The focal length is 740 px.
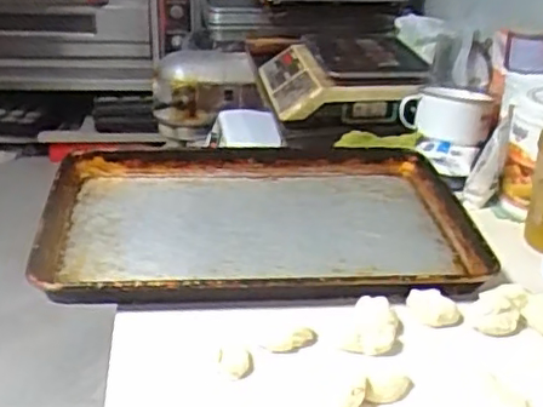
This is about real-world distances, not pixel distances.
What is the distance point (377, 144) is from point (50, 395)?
1.271 m

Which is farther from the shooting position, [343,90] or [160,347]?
[343,90]

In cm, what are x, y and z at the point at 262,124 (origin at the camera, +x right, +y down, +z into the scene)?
(-2.0, -17.8, 167.0)

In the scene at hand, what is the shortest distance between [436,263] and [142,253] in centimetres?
41.6

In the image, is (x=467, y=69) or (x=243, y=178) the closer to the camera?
(x=243, y=178)

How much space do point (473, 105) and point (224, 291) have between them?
66.1 centimetres

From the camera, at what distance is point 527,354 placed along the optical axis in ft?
2.796

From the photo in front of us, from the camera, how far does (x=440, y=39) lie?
162.6 centimetres

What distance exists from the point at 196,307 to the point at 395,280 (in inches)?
9.99

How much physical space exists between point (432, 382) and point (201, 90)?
56.25 inches

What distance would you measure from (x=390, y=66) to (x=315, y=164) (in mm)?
302

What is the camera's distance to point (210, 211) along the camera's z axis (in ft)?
3.884

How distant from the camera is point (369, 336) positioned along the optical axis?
872 mm

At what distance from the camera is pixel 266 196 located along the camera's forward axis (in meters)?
1.210

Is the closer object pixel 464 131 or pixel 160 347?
pixel 160 347

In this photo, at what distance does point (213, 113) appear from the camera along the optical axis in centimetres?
207.0

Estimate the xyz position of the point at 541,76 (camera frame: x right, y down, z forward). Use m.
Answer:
(0.422, -0.198, 1.157)

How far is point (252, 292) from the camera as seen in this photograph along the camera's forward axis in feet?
3.079

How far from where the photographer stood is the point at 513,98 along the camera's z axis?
1.127 meters

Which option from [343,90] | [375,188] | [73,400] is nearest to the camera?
[375,188]

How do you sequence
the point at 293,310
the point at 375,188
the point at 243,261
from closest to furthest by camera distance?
the point at 293,310 < the point at 243,261 < the point at 375,188

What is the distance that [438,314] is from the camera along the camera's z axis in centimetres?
91.8

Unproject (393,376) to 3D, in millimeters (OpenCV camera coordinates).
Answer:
(135, 192, 824)
